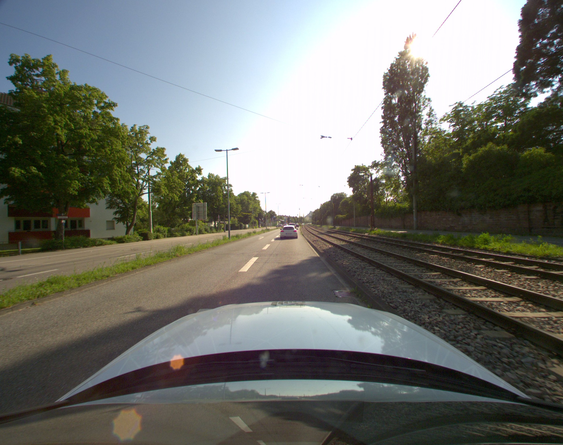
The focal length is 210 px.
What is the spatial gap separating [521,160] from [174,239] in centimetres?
3524

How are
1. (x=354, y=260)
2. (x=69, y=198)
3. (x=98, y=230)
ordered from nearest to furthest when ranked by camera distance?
1. (x=354, y=260)
2. (x=69, y=198)
3. (x=98, y=230)

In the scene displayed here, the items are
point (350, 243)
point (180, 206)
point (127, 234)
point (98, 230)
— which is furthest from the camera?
point (180, 206)

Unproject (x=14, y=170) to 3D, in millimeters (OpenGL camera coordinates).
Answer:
(-16831, 3086, -13075)

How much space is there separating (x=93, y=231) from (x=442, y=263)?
1371 inches

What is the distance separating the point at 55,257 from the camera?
12.9 meters

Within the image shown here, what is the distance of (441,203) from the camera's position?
65.4 feet

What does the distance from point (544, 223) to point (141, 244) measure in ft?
103

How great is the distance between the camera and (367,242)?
578 inches

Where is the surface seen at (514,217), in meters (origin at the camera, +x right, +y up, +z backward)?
(14.89, 0.26, -13.69)

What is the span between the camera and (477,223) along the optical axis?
16515 mm

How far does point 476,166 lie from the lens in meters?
16.0

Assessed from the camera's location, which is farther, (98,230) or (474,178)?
(98,230)

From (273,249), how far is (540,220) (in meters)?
15.7

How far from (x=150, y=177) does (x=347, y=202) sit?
44134mm

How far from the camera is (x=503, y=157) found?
14742mm

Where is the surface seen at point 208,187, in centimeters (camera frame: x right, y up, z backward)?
(-1894, 827, -5178)

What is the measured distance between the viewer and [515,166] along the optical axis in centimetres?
1415

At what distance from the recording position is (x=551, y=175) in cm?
1137

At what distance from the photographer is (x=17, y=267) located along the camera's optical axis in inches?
387

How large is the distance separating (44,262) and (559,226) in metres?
27.7

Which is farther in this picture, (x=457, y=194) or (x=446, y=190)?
(x=446, y=190)
